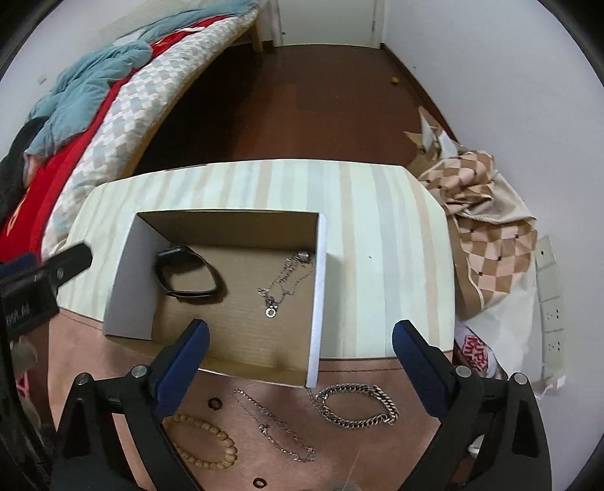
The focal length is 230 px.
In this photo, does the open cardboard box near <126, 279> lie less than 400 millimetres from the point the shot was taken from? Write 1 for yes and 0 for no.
1
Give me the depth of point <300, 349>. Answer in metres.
0.195 metres
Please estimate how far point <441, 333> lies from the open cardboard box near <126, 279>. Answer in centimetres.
30.4 centimetres
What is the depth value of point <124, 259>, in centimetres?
16.5 centimetres
